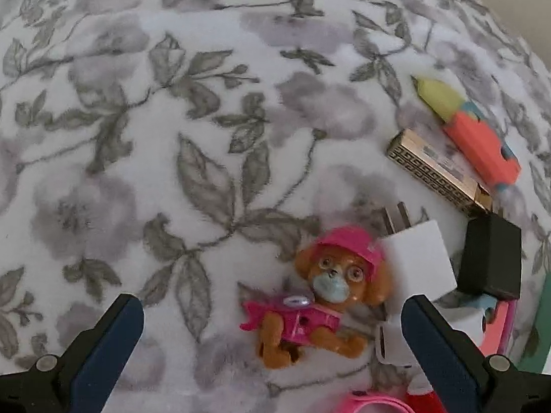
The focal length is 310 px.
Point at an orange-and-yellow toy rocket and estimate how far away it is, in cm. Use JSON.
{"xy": [466, 127], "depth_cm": 18.1}
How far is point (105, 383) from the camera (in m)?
0.07
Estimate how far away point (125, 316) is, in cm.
9.1
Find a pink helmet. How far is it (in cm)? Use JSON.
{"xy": [348, 237], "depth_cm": 13.6}
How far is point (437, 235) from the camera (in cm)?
15.2
